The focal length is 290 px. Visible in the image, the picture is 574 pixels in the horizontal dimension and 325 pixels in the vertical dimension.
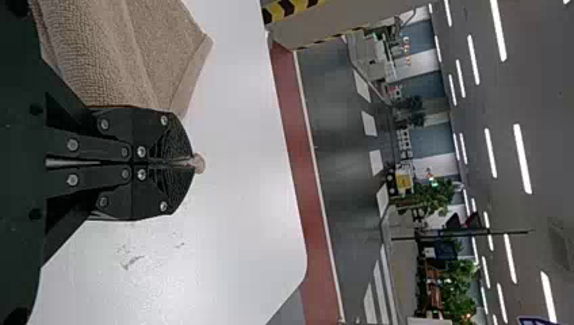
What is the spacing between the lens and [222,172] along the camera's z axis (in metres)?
0.360

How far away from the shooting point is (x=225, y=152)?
0.370 m

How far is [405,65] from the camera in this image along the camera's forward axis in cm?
1365.2

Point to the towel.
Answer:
[134, 54]

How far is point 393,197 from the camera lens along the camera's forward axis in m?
8.535

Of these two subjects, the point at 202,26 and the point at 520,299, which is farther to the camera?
the point at 520,299

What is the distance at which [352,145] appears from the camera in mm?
5185

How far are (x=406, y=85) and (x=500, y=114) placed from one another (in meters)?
8.135

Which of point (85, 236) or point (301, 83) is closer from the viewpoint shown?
point (85, 236)

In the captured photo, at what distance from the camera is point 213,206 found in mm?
333

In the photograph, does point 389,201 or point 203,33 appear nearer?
point 203,33

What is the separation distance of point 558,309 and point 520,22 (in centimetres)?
470.6

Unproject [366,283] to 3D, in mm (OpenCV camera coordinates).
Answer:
(1104, 1809, 4324)

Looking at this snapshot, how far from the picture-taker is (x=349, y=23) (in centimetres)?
255.0

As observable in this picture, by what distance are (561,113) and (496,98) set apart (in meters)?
2.904

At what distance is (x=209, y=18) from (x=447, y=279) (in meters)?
13.686

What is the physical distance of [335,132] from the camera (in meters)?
4.202

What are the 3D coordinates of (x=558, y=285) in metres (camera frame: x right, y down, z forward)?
(4.330, 2.009, 4.743)
